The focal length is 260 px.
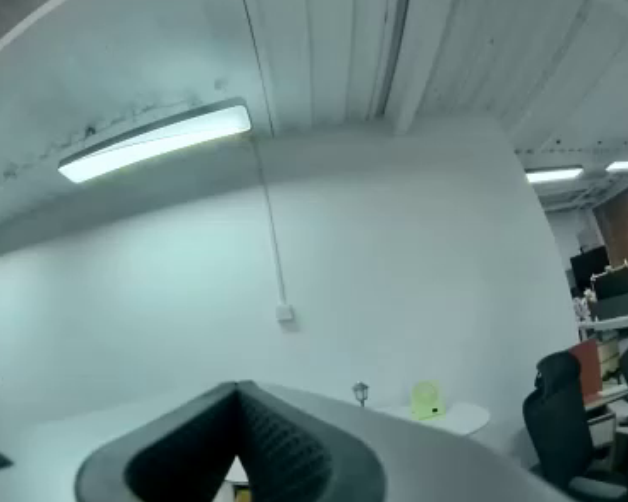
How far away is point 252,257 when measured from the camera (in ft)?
5.12

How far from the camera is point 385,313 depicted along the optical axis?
1.49 meters

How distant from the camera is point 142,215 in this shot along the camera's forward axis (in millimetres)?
1643

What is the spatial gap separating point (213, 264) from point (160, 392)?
2.922ft

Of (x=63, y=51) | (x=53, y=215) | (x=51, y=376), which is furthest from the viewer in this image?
(x=53, y=215)

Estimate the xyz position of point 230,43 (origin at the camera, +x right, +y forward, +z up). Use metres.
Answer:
(-0.374, 1.119, 1.133)

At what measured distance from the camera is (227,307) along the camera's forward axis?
4.771 feet

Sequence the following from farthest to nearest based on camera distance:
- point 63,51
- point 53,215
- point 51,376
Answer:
1. point 53,215
2. point 51,376
3. point 63,51

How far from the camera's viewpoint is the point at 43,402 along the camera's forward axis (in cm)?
110.1

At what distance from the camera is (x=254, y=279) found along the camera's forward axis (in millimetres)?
1517

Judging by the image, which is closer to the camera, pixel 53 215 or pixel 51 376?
pixel 51 376

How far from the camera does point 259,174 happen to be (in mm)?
1761

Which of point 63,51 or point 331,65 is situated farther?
point 331,65

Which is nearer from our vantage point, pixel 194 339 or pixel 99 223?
pixel 194 339

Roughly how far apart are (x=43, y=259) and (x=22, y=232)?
64.1 cm

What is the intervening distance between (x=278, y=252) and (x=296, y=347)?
0.58 meters

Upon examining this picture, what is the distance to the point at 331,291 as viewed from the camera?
151.4cm

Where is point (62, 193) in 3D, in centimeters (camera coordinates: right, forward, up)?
(-231.6, 162.8, 58.6)

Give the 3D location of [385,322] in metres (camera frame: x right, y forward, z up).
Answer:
(0.411, 1.469, -0.396)

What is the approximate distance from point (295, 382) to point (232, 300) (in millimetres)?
598

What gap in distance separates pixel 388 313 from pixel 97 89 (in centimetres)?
217.3

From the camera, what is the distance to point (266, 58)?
50.28 inches

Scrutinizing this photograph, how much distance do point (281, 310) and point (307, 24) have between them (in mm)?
1580
